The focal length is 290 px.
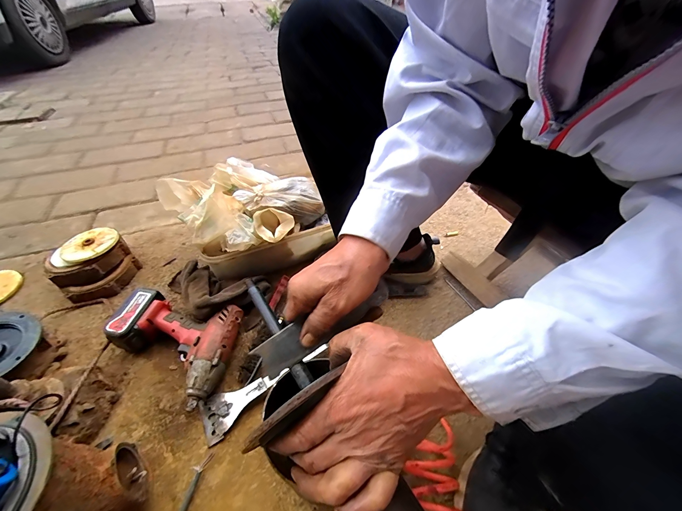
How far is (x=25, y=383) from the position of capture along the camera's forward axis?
415 millimetres

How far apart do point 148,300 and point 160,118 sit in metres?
1.056

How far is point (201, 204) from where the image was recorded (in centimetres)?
53.9

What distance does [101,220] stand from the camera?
796 millimetres

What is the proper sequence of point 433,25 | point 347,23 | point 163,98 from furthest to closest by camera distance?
point 163,98 > point 347,23 > point 433,25

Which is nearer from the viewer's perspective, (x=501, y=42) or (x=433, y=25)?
(x=501, y=42)

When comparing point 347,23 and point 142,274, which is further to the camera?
point 142,274

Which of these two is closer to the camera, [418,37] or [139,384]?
[418,37]

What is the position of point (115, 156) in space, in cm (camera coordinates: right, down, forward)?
(-79.2, -35.0, 102.5)

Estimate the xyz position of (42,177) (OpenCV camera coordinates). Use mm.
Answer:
(-984, -258, 961)

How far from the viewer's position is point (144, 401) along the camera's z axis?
48.7cm

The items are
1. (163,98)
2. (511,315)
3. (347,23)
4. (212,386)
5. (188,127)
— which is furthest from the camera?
(163,98)

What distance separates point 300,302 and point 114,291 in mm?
575

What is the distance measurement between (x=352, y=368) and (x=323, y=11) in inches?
14.86

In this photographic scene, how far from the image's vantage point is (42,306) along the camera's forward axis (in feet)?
2.022

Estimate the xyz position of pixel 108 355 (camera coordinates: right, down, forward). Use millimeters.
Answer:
(-432, 187, 541)

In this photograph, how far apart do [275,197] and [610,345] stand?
1.814 feet

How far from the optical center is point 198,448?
17.34 inches

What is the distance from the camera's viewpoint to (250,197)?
60.2 cm

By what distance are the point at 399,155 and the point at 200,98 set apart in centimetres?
146.5

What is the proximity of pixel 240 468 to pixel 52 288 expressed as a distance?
0.589 meters

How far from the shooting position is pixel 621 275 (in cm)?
18.1

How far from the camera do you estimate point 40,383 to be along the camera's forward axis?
1.406 ft
